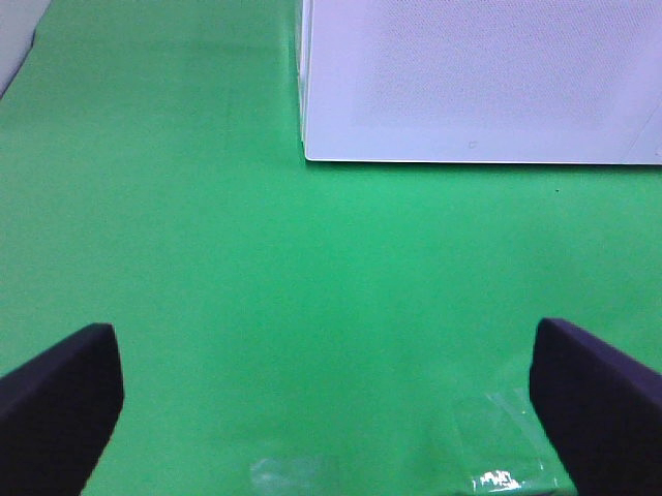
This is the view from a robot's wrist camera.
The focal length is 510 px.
Tell me the distance between the surface at (488, 177) and the surface at (650, 422). Measure in cm.
=> 50.9
What is the direct line distance between the surface at (645, 24) and the surface at (350, 276)? Measure in cm.
=> 36.1
Ranking the surface at (650, 422) and the surface at (359, 411) by distance from the camera, which comes out farther?
=> surface at (359, 411)
I need to know: is the surface at (488, 177) nearer the camera than the surface at (645, 24) is? Yes or no?
=> no
What's the range from the camera to the surface at (350, 276)? Measure in cm.
=> 46.1
How far would I have to move to get from the surface at (359, 411) to the surface at (497, 132) in a straight line? Measure in cm.
=> 33.5
